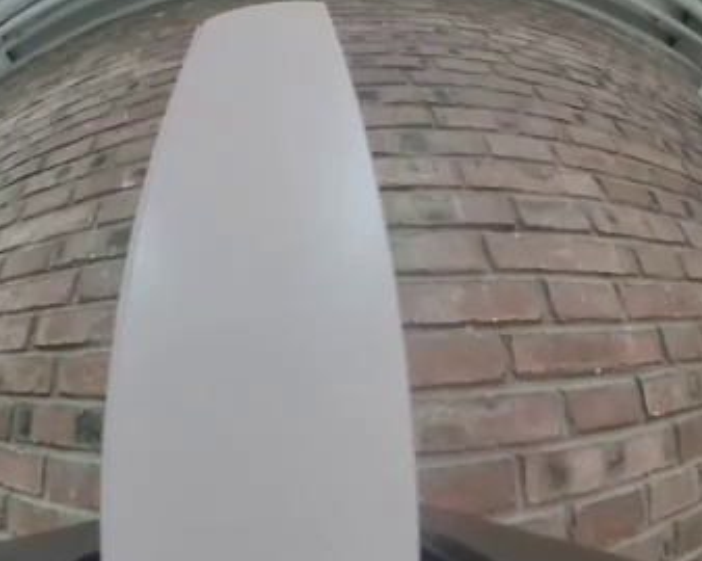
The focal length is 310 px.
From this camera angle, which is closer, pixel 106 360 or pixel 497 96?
pixel 106 360

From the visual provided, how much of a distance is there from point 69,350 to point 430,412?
0.393 meters

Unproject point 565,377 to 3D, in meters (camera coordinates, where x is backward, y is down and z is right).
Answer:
(-0.290, 0.086, 0.221)

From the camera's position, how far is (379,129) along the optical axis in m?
0.438

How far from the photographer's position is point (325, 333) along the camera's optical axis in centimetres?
6.1

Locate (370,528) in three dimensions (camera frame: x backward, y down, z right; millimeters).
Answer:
(-46, 43, 5)

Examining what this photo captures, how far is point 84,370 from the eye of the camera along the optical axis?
0.824ft

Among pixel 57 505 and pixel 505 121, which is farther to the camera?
pixel 505 121

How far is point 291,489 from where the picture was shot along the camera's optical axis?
45mm

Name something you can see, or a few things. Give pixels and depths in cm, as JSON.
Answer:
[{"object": "folder", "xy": [264, 341], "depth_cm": 5.7}]

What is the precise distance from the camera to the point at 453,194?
0.388m

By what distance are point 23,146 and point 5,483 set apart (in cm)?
69.6

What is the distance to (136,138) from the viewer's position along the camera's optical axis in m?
0.432

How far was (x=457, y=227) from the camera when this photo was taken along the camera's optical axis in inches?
14.32

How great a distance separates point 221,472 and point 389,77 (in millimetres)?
607

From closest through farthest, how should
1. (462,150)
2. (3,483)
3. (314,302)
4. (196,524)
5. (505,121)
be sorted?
(196,524) → (314,302) → (3,483) → (462,150) → (505,121)

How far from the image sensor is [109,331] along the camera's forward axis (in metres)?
0.275

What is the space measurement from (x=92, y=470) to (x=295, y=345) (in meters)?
0.327
